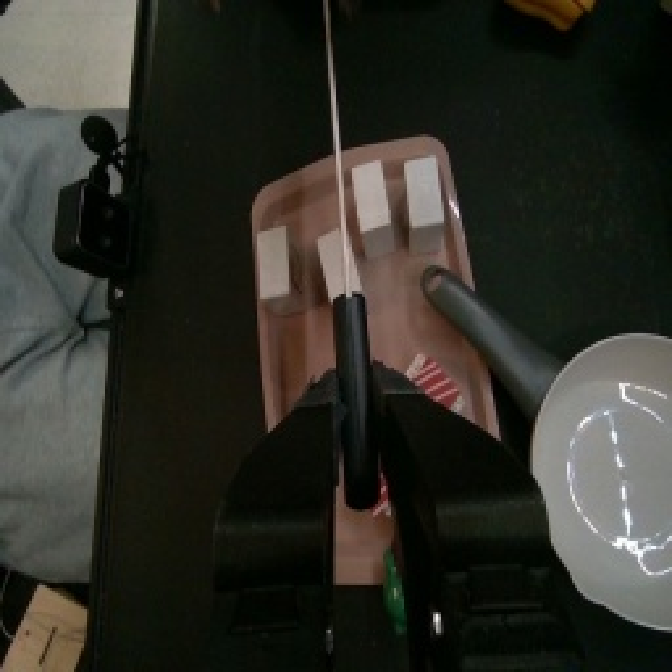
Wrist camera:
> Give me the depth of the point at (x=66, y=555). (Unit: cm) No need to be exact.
Approx. 46 centimetres.
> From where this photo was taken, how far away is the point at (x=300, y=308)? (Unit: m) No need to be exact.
Approx. 0.29 metres.
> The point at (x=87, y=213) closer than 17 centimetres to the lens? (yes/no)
No.
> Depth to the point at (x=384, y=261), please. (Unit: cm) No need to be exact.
Approx. 29 centimetres.
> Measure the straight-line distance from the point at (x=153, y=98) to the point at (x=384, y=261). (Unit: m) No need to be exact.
Approx. 0.24 metres.
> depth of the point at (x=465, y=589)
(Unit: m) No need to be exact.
Approx. 0.07 metres.
